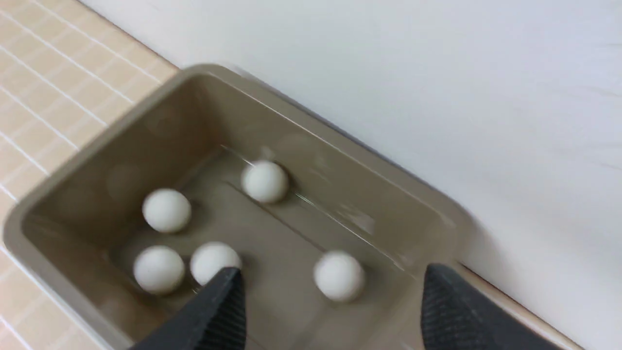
Query: Guess how far the surface at (x=259, y=273) is from the lens. Answer in a sentence.
Result: It's about 407 mm away.
Query: Guess how far the surface at (x=478, y=149) is from the lens. Answer in a sentence.
Result: It's about 276 mm away.
Query: Guess how far the surface at (x=354, y=239) is from the lens. Answer in a sentence.
Result: It's about 421 mm away.
Query: Guess how far the surface at (x=283, y=140) is from the lens. Answer in a sentence.
Result: It's about 401 mm away.
Query: Guess how far the surface at (x=606, y=98) is from the lens. Answer in a sentence.
Result: It's about 192 mm away.
